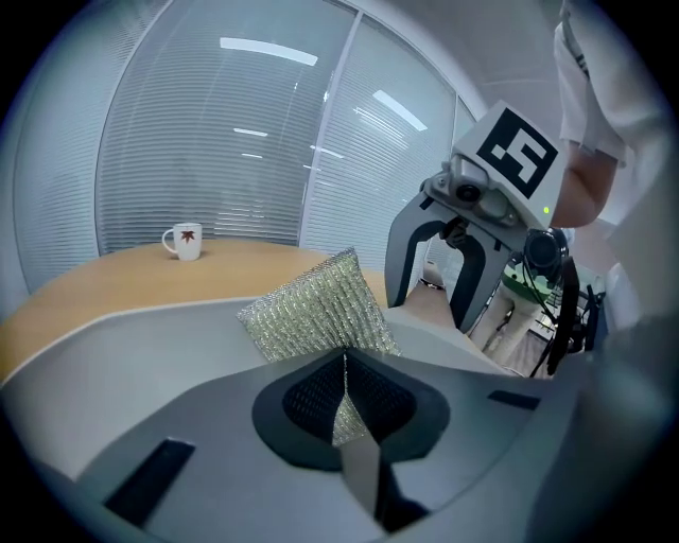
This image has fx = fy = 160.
The range from the camera to pixel (448, 195) is 10.6 cm.
From the look of it, pixel (298, 222) is 78.5 cm from the camera.
In camera coordinates, the scrubber seen at (315, 307) has a depth of 11.0 cm.
